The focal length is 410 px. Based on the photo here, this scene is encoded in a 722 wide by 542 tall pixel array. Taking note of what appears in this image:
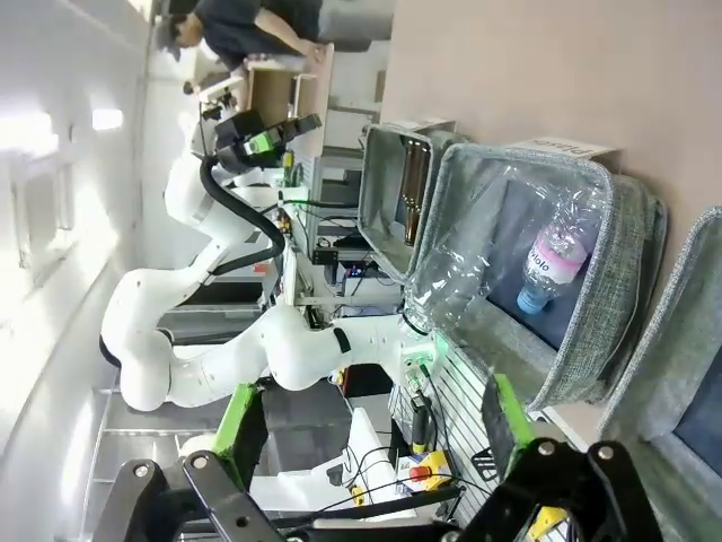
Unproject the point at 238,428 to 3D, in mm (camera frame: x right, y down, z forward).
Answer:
(-35, 43, 108)

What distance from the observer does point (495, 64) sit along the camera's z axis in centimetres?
51.3

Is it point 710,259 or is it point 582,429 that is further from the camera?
point 582,429

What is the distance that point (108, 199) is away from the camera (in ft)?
12.338

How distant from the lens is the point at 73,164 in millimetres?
2950

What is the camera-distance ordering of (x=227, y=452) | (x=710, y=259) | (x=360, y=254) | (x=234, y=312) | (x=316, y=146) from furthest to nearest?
(x=234, y=312)
(x=360, y=254)
(x=316, y=146)
(x=710, y=259)
(x=227, y=452)

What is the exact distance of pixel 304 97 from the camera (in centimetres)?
225.3

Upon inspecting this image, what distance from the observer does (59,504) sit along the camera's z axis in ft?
7.328

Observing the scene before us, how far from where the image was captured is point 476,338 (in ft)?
1.562

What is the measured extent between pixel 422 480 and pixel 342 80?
231.1 cm

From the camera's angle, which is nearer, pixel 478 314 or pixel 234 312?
pixel 478 314

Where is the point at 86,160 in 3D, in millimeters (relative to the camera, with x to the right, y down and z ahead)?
(-2645, -1127, 3190)

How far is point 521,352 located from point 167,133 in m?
5.046

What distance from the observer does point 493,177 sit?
1.695 ft

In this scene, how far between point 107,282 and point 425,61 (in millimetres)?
4171

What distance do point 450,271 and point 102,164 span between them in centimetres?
422.8

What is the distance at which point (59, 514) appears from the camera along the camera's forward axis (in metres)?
2.190

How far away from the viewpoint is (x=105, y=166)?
361.3cm

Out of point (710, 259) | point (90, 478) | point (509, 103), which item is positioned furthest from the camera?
point (90, 478)

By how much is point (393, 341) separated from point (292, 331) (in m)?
0.241

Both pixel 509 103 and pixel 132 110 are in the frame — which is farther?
pixel 132 110

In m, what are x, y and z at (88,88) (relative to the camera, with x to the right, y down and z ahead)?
(-2.628, -1.825, 3.006)

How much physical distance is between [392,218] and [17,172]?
9.522ft
